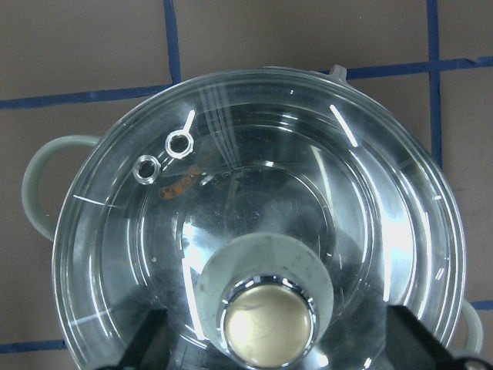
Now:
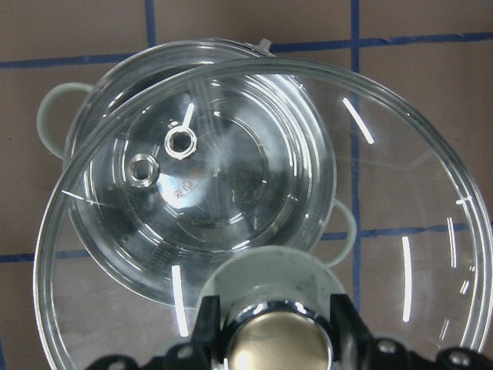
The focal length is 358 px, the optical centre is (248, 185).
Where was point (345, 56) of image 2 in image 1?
[422, 82]
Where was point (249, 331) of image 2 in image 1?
moved
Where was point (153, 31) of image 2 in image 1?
[177, 59]
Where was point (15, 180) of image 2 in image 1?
[2, 250]
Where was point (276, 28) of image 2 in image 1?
[334, 50]
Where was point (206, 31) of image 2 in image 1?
[243, 57]
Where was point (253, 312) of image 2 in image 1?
moved
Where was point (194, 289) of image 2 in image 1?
out of view
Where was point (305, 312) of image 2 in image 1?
moved
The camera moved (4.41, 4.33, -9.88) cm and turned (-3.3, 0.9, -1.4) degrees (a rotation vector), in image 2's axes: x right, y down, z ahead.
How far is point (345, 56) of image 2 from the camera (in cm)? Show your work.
In image 1: (422, 82)
Lens distortion: small
Without the rotation = (422, 82) rotated by (3.3, -0.9, 1.4) degrees = (421, 64)
Disparity in x = 421 - 345 = 76 px
Pixels from centre = 421 - 248 = 173 px
Depth = (focal length * move right - pixels from centre * move ahead) / disparity = (358 * 4.41 - 173 * (-9.88)) / 76 = (1578.78 - (-1709.24)) / 76 = 3288.02 / 76 = 43.3 cm
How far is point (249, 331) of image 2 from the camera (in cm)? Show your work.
In image 1: it moved, so can't triangulate
Depth by eye ≈ 13.1 cm
